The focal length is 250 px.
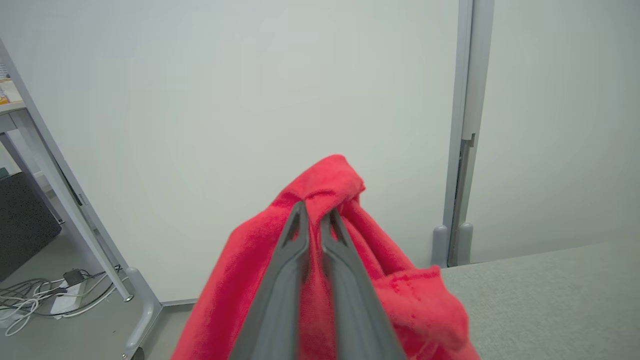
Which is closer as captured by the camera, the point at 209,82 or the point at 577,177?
the point at 209,82

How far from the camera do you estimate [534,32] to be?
483 millimetres

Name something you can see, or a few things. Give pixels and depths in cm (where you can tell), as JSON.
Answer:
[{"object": "red shirt", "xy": [329, 180]}, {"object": "bench", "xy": [550, 290], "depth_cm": 33.2}]

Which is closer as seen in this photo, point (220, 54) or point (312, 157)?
point (220, 54)

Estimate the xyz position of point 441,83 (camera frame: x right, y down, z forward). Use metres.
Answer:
(0.260, -0.233, 0.529)

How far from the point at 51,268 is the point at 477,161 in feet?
6.709

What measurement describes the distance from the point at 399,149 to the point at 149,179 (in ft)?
2.041

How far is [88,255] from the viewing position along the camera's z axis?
1316 millimetres

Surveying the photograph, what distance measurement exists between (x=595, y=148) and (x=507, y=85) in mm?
326

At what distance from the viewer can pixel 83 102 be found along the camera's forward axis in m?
0.517

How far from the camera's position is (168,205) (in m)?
0.641

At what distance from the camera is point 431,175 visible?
62.5cm

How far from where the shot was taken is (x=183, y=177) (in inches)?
23.89

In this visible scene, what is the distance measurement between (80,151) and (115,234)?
24.6 cm

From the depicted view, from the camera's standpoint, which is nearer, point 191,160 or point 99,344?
point 191,160

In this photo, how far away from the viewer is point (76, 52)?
472 millimetres

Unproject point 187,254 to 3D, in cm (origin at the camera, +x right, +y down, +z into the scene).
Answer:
(-39.5, 18.8, 71.8)

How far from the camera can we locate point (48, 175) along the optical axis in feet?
2.144
